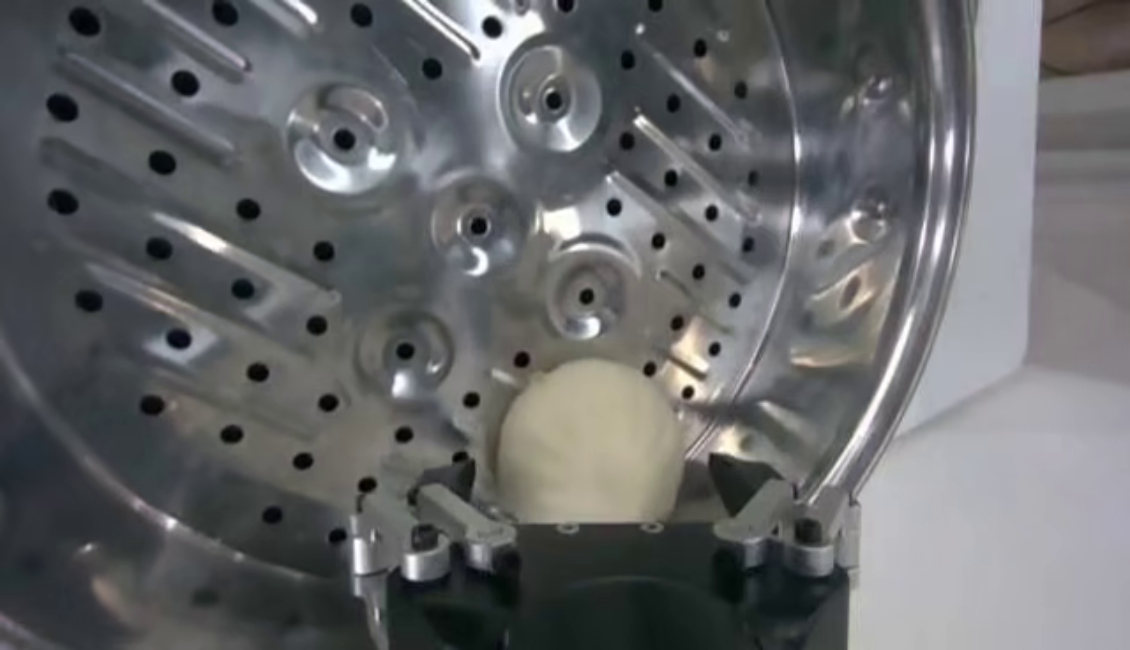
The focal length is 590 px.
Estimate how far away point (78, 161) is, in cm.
15.8
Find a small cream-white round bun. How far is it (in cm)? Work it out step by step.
Location: (590, 444)
Endpoints: (500, 440), (682, 440)
Apparent size = 682 − 500 = 182 px
True size ≈ 7.5 cm
Depth = focal length × true size / apparent size = 590 × 7.5 / 182 = 24.3 cm
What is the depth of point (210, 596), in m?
0.182
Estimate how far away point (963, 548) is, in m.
0.457
